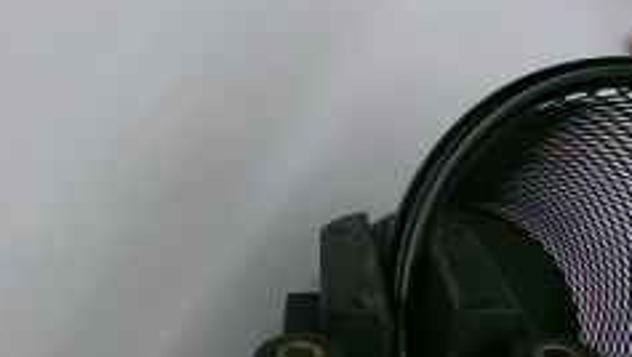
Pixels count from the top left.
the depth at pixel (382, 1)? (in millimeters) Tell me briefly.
From the lens, pixel (382, 1) is about 227 mm away.
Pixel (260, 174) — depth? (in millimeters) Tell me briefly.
The estimated depth of pixel (260, 174) from the camera is 202 mm.
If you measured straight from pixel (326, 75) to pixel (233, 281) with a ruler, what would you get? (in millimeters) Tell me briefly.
The straight-line distance between pixel (326, 75) and pixel (233, 281) is 82 mm.
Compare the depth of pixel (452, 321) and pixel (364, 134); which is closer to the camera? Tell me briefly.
In the comparison between pixel (452, 321) and pixel (364, 134), the closer to the camera is pixel (452, 321).
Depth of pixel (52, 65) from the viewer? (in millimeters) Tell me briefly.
Measured from the camera, pixel (52, 65) is 213 mm away.
